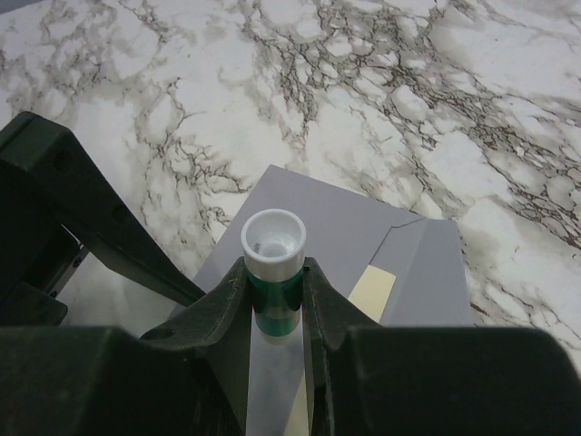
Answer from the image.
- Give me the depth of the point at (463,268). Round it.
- 20 cm.
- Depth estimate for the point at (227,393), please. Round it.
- 9 cm.
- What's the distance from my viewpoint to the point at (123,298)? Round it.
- 21 cm.
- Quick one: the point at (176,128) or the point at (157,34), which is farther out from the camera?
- The point at (157,34).
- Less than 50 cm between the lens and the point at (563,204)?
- Yes.
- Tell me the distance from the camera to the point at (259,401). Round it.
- 17 cm.
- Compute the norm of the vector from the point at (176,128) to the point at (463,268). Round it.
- 23 cm.
